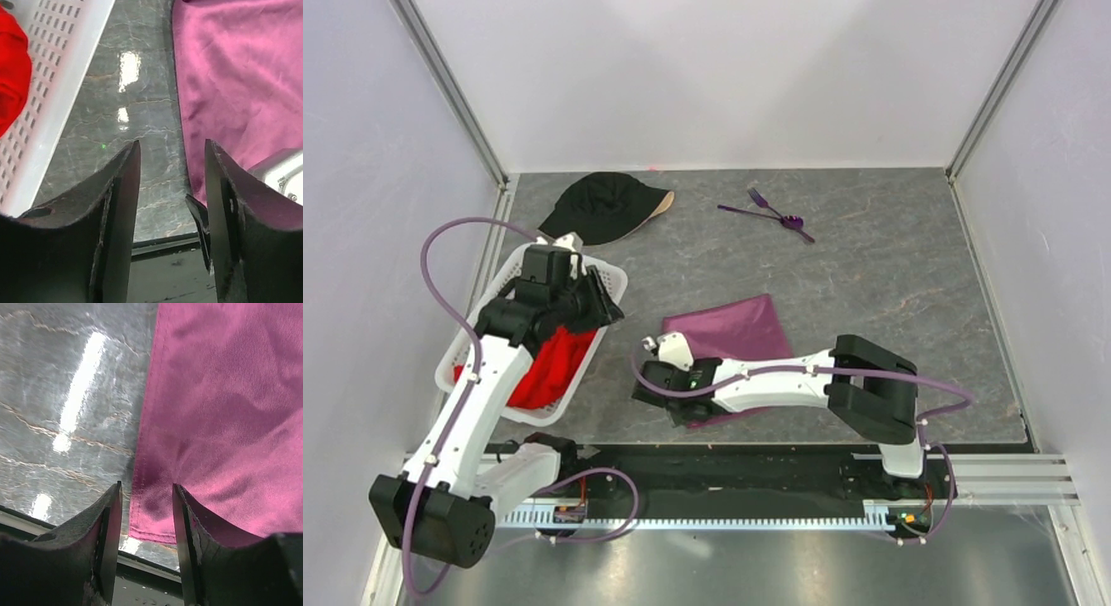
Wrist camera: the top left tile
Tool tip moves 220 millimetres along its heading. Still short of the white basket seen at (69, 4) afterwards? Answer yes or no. no
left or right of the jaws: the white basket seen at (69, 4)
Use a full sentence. Relative to the gripper, the white basket seen at (69, 4) is on the left.
